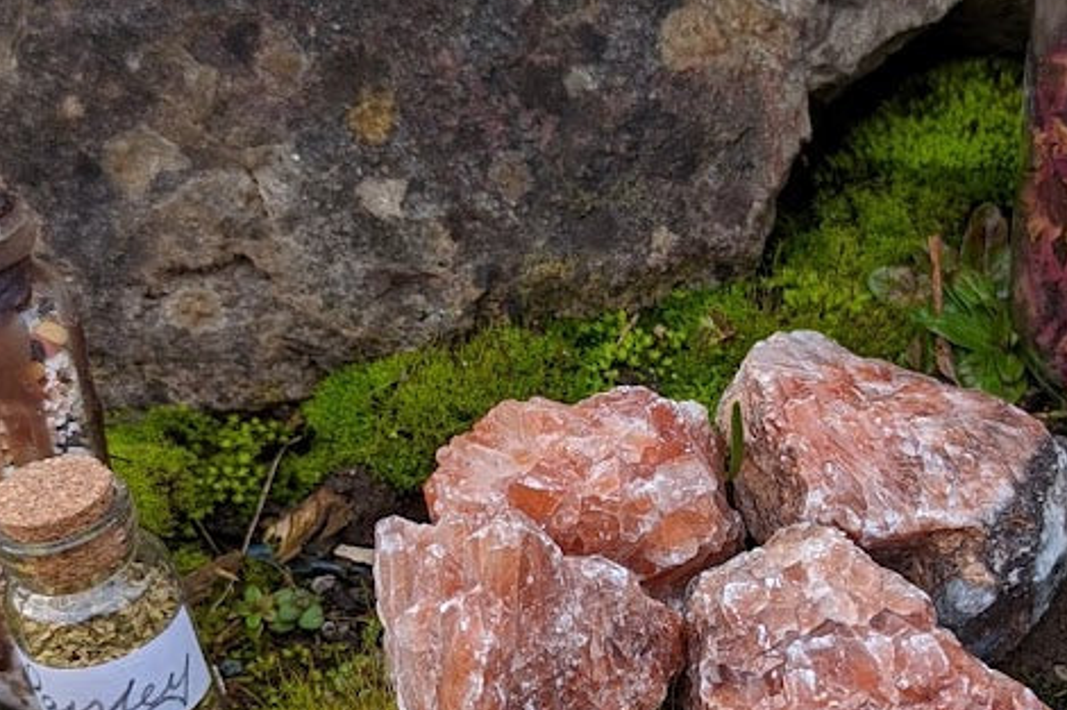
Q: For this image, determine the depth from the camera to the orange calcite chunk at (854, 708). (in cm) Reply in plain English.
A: The orange calcite chunk at (854, 708) appears at a camera distance of 41.8 cm.
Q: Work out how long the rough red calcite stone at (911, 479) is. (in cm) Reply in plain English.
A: Based on the photo, the length of the rough red calcite stone at (911, 479) is estimated at 5.4 cm.
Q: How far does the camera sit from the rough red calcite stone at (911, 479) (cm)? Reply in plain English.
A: Seen from the camera, the rough red calcite stone at (911, 479) lies at a depth of 43.8 cm.
